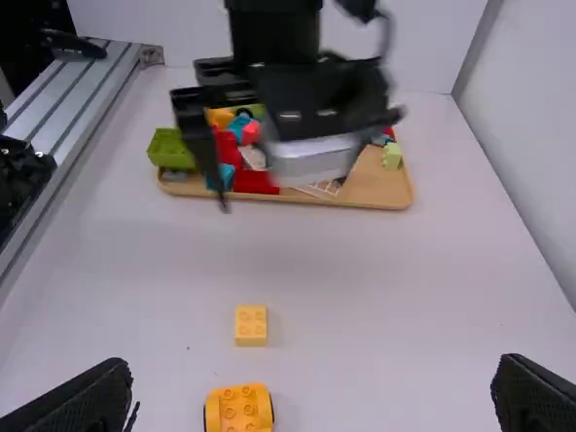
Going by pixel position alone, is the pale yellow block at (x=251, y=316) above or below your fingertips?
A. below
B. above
B

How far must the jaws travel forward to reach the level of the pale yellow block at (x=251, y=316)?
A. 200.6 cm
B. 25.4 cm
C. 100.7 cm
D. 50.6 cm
B

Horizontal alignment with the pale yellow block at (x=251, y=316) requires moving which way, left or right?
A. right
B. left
B

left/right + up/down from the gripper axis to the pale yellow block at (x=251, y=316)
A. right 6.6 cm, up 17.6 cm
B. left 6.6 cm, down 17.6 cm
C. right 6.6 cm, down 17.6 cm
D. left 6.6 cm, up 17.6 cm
B

